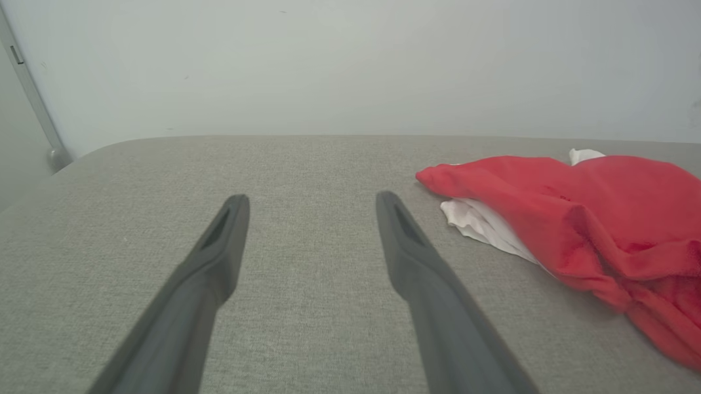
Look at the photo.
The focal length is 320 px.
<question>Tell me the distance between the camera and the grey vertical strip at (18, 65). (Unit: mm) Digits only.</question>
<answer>560</answer>
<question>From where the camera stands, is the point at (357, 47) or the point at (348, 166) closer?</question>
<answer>point at (348, 166)</answer>
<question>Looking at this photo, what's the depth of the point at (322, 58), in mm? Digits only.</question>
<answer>599</answer>
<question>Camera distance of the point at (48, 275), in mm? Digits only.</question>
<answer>238</answer>
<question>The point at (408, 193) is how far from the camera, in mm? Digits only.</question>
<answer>340</answer>
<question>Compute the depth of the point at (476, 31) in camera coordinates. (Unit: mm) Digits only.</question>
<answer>583</answer>
